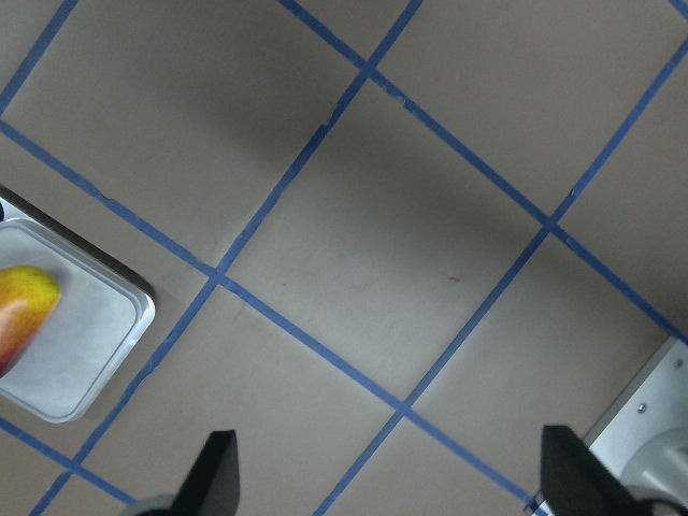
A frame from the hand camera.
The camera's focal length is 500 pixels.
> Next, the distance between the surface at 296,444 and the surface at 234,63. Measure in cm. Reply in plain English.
My estimate is 38.1 cm.
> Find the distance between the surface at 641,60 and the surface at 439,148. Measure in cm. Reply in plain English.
Roughly 22.1 cm in a straight line.
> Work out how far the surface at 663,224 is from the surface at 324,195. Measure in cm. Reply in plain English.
About 35.8 cm.
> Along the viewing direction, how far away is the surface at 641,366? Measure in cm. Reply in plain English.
Estimated at 54.5 cm.
